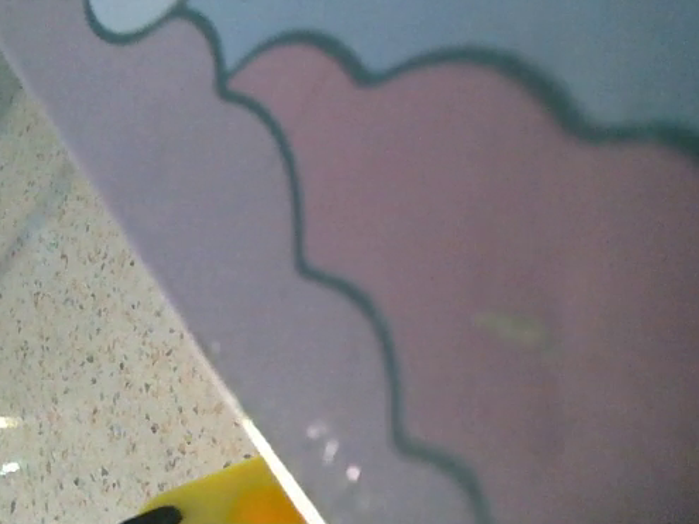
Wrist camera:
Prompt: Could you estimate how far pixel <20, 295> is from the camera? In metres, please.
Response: 0.240 metres.

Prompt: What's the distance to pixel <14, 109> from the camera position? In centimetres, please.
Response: 27.7 centimetres.

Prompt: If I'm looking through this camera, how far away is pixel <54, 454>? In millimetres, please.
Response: 201 millimetres.

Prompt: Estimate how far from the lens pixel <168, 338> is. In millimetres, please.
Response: 166 millimetres.

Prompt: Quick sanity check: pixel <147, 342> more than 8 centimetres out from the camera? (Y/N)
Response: Y.

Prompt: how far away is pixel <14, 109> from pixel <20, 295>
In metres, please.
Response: 0.100 metres.

